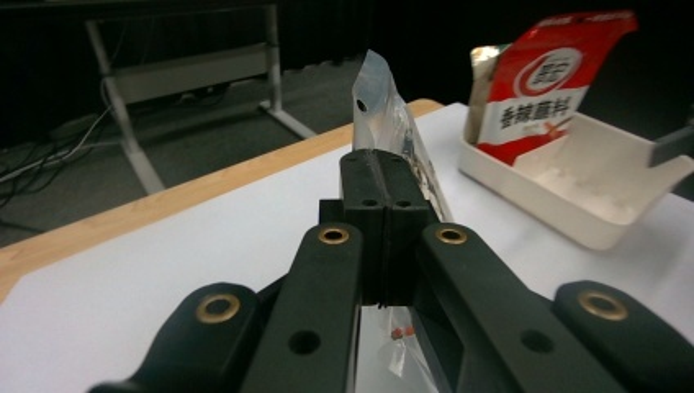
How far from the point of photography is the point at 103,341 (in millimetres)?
287

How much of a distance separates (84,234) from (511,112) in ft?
1.723

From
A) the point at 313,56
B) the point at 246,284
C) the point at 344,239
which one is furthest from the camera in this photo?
the point at 313,56

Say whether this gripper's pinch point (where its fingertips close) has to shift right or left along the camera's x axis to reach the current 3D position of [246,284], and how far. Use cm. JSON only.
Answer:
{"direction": "left", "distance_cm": 10.1}

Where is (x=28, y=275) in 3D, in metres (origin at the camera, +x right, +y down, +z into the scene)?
(-0.300, 0.074, 0.332)

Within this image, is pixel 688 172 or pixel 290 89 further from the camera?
pixel 290 89

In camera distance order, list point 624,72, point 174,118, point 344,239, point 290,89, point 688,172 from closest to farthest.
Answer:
point 344,239 < point 688,172 < point 624,72 < point 174,118 < point 290,89

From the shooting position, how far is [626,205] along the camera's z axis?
1.541 feet

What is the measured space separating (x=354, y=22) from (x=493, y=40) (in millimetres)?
1671

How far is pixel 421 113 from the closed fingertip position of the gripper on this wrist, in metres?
0.626

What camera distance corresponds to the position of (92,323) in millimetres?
298

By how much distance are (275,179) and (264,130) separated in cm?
149.1

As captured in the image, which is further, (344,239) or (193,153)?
(193,153)

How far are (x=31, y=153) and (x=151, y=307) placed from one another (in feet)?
5.939

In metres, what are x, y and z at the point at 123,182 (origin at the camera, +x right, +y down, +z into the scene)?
(-0.933, -0.061, 1.474)

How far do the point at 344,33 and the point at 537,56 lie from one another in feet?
7.900

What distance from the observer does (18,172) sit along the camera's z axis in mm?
1469

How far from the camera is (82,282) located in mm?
328

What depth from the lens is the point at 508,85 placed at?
0.420 m

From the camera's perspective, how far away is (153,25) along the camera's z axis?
169.6cm

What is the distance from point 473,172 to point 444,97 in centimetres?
94.4

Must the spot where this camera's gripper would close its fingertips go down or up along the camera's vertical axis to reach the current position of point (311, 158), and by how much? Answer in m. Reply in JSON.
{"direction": "up", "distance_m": 0.055}

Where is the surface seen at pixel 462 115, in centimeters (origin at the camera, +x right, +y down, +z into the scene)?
(22.0, -15.6, 67.8)

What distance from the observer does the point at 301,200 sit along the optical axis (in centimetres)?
44.5

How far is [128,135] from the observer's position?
60.08 inches

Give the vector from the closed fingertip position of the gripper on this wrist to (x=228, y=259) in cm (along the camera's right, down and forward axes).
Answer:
(-12.6, 6.8, 25.4)

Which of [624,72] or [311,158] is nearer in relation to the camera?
[311,158]
